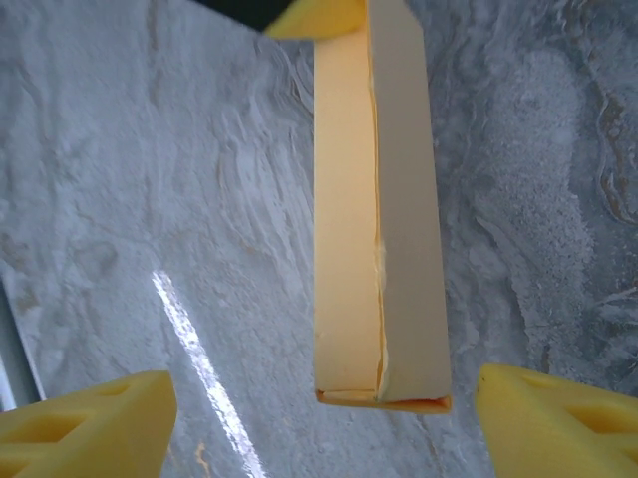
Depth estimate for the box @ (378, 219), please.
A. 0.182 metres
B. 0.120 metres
B
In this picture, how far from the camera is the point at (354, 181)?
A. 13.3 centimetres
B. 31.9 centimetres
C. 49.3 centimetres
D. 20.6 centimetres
A
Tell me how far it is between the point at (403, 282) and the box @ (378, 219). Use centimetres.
2.1 centimetres
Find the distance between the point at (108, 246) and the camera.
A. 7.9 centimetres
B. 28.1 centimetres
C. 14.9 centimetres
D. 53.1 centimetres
B
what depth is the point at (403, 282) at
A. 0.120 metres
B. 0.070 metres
A
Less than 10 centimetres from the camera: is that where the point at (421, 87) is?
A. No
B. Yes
A
